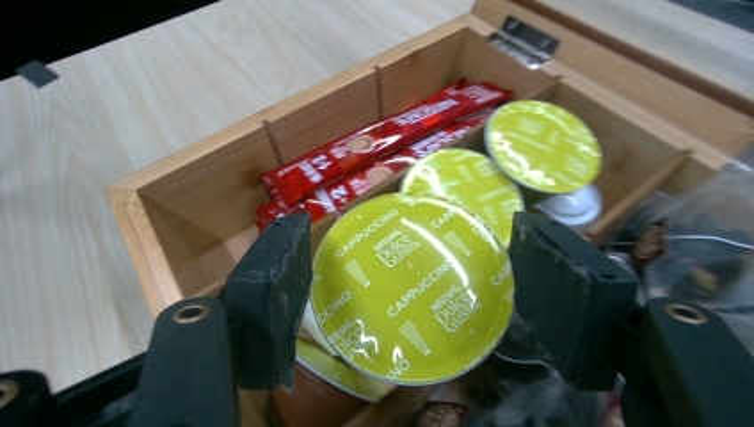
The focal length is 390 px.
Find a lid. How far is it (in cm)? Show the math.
Position in the image: (411, 283)
Opposite edges: (312, 289), (513, 289)
Size in the image = 513 - 312 = 201 px
True size ≈ 4.9 cm
Distance from the camera = focal length · true size / size in the image = 390 · 4.9 / 201 = 9.5 cm
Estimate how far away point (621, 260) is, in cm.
15.6
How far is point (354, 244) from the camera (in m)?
0.100
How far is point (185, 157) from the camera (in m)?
0.186
